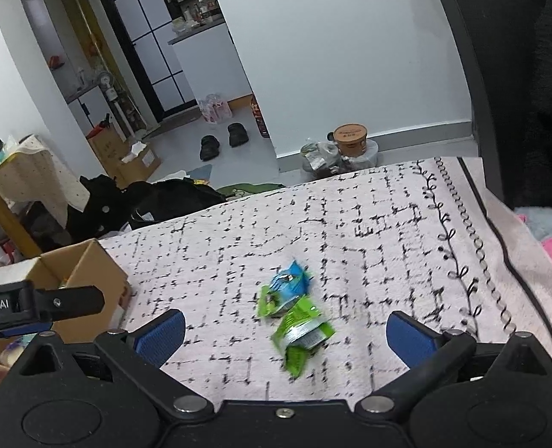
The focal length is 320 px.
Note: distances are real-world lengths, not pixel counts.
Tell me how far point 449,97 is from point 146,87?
2.89 m

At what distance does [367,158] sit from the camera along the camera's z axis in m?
1.22

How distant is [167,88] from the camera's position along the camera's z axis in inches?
116.67

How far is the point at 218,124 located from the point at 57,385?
2454mm

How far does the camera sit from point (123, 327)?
36.9cm

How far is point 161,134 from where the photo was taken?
2802mm

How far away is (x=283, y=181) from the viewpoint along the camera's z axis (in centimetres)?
142.6

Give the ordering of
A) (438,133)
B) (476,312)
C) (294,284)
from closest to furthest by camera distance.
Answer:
(476,312) < (294,284) < (438,133)

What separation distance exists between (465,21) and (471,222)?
0.648ft

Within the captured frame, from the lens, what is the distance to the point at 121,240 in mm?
534

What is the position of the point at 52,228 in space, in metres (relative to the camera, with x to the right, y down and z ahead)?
(-1.276, 0.013, 1.500)

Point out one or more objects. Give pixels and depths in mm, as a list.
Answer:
- green packet [303,331]: 236 mm
- blue packet [289,281]: 294 mm

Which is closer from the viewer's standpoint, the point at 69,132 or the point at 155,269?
the point at 155,269

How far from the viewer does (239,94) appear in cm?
245.8

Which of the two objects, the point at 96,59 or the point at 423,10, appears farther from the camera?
the point at 96,59

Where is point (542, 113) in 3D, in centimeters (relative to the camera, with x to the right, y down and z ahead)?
(22.4, -9.7, 18.7)

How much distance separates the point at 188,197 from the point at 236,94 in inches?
61.29

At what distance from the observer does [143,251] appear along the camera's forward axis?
486mm
